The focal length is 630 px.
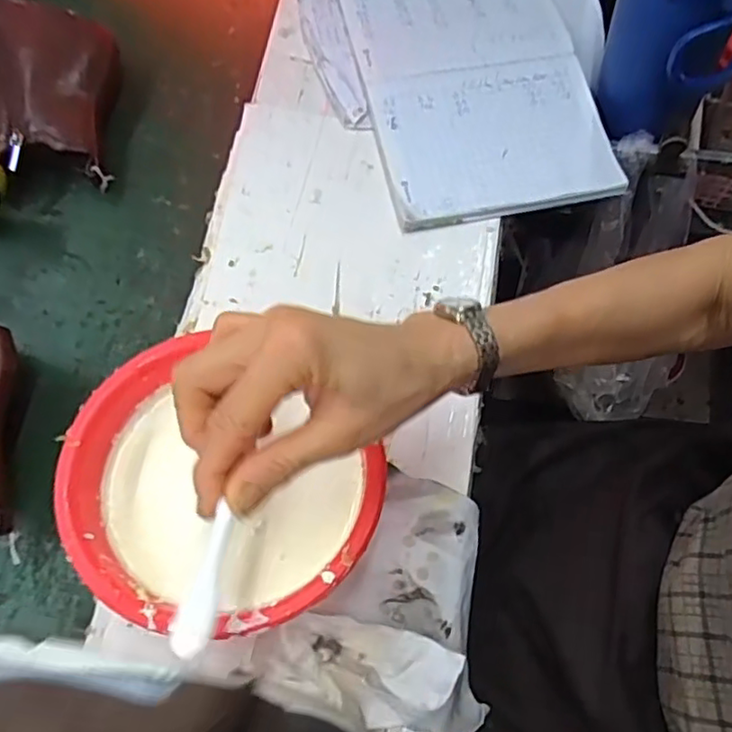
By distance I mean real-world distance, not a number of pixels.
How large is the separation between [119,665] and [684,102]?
59.9 cm

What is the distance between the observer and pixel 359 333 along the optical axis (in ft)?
1.00

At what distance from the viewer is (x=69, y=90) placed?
2.105 ft

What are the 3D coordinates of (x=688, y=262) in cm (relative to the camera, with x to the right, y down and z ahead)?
(20.2, -6.3, 37.6)

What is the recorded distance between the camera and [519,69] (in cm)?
61.7

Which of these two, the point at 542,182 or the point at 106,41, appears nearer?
the point at 542,182

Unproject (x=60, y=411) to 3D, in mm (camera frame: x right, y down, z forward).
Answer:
(-239, 43, 545)

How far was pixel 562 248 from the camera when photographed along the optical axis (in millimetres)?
766

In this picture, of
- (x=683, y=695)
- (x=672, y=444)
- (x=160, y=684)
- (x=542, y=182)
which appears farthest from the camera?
(x=542, y=182)

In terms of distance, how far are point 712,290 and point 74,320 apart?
0.50 metres

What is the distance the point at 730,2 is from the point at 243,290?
0.43 meters

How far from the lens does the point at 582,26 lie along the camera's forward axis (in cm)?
63.7

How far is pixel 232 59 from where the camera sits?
68.0cm

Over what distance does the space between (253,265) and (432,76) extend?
0.25 m

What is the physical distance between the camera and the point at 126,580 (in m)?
0.38

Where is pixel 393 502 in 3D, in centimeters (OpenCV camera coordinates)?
(2.3, 10.1, 44.1)

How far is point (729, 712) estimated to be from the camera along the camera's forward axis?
0.896 feet

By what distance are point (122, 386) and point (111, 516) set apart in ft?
0.27

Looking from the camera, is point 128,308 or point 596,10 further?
point 596,10

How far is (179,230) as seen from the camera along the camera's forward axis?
0.61 meters

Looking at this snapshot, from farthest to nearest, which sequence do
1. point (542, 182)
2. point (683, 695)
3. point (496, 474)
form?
point (542, 182) → point (496, 474) → point (683, 695)

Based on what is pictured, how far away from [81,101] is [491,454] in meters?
0.48

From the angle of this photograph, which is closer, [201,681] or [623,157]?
[201,681]
